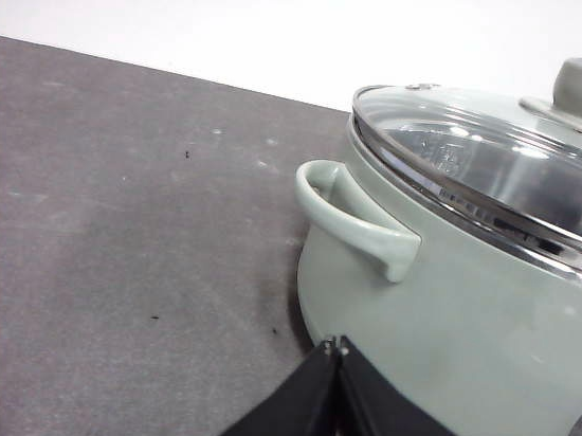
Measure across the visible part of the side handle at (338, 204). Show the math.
Real size ≈ 7.5 cm
Edges: (300, 166), (407, 271)
Size in pixels = √((407 - 300)² + (271 - 166)²) = 150 px
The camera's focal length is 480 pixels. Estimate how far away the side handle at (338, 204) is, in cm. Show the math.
Depth = focal length × real size / size in pixels = 480 × 7.5 / 150 = 24.0 cm
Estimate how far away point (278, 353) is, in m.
0.295
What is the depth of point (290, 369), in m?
0.287
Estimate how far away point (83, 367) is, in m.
0.250
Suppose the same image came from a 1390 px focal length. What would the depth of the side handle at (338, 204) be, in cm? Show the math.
Depth = focal length × real size / size in pixels = 1390 × 7.5 / 150 = 69.5 cm
